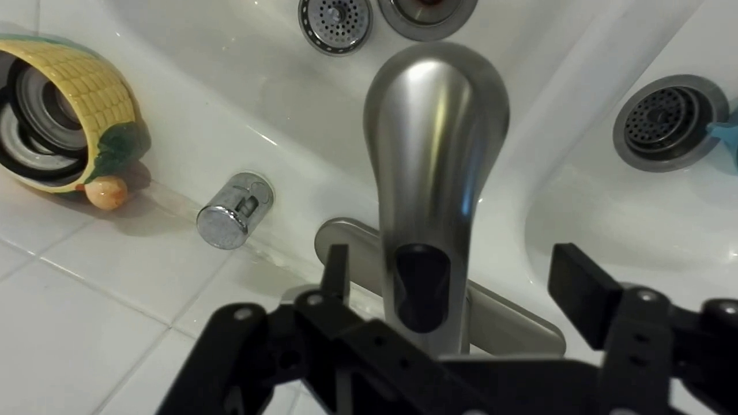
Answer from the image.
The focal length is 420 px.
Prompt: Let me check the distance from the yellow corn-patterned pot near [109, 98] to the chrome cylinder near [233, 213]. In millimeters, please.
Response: 130

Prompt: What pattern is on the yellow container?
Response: Rows of corn kernels

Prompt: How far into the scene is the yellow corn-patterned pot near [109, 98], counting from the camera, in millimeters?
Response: 326

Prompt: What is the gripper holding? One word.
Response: Nothing

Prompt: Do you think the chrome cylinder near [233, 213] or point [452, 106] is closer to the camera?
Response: point [452, 106]

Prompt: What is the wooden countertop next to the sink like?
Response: The countertop isn't wooden; it's white tile.

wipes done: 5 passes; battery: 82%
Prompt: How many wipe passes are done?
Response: 5 wipe passes are done.

